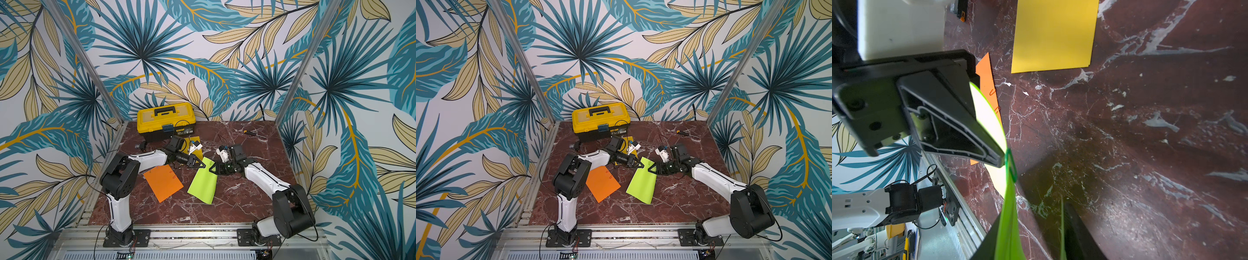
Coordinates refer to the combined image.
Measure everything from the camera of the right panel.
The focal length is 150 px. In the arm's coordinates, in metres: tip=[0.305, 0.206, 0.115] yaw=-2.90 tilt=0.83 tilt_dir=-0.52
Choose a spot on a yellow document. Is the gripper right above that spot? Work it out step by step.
Yellow document: at (1053, 34)
Where the gripper would land: (1090, 178)
Offset right in the image ≈ -0.047 m
Offset up in the image ≈ 0.188 m
Image right, in the arm's axes = (cos(yaw), sin(yaw)) = (cos(-2.90), sin(-2.90)) = (-0.971, -0.239)
Image up, in the arm's axes = (-sin(yaw), cos(yaw)) = (0.239, -0.971)
Move = offset right × image right + offset up × image up = -0.047 × (-0.971, -0.239) + 0.188 × (0.239, -0.971) = (0.091, -0.171) m
Target = tip + move = (0.305, 0.206) + (0.091, -0.171) = (0.396, 0.035) m
Distance to move = √(0.091² + (-0.171)²) = 0.194 m
Lined up (within 0.02 m)? 0.194 ≥ 0.02, so no
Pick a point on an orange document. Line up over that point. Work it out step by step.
Orange document: at (987, 74)
Where the gripper would land: (1090, 178)
Offset right in the image ≈ -0.219 m
Offset up in the image ≈ 0.176 m
Image right, in the arm's axes = (cos(yaw), sin(yaw)) = (cos(-2.90), sin(-2.90)) = (-0.971, -0.239)
Image up, in the arm's axes = (-sin(yaw), cos(yaw)) = (0.239, -0.971)
Move = offset right × image right + offset up × image up = -0.219 × (-0.971, -0.239) + 0.176 × (0.239, -0.971) = (0.255, -0.119) m
Target = tip + move = (0.305, 0.206) + (0.255, -0.119) = (0.560, 0.087) m
Distance to move = √(0.255² + (-0.119)²) = 0.281 m
Already lined up (within 0.02 m)? 0.281 ≥ 0.02, so no
